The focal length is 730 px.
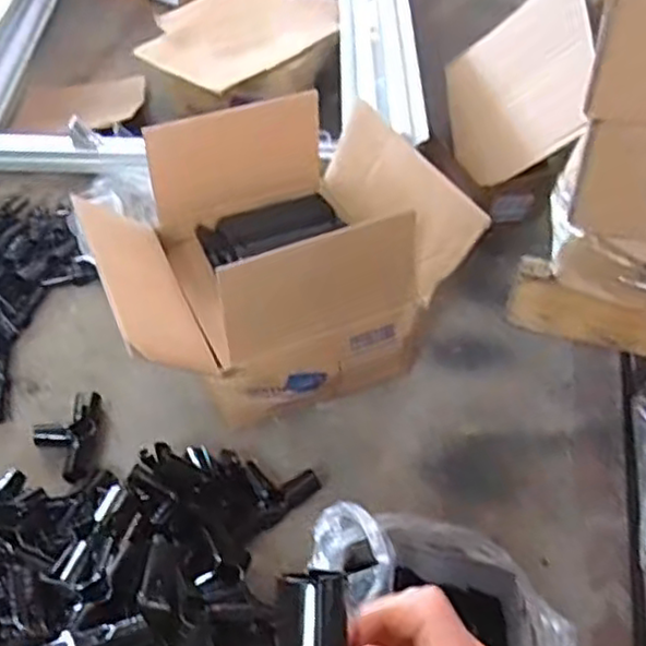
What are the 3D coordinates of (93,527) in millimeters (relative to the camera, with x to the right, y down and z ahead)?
(-242, 216, 729)

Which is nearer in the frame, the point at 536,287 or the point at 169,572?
the point at 169,572

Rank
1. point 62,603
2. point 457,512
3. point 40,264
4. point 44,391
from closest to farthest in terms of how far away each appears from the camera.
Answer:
point 62,603 → point 457,512 → point 44,391 → point 40,264

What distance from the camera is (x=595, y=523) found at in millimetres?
935

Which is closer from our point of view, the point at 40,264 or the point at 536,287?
the point at 536,287

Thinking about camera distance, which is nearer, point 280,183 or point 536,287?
point 536,287

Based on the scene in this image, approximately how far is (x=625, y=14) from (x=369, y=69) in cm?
63.3

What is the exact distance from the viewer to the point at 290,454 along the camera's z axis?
0.972 m

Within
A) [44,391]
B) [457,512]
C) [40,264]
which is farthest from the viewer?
[40,264]

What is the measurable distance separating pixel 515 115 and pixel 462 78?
11.6 centimetres

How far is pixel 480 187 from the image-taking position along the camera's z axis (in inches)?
51.54

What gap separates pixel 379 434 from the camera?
1.009 meters

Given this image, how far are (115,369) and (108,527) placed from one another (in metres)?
0.382

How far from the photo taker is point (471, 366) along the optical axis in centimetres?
112.7

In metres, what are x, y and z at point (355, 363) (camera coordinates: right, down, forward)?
(0.041, 0.058, 1.000)

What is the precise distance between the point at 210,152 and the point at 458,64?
1.845 feet

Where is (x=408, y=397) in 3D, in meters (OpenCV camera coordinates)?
(0.121, 0.111, 1.068)

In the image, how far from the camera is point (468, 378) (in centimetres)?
110.1

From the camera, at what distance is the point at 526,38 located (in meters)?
1.351

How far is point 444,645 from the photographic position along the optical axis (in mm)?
295

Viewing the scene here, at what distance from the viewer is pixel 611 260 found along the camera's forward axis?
0.942m

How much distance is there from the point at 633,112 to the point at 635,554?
19.39 inches

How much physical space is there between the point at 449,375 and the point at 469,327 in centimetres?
12.5
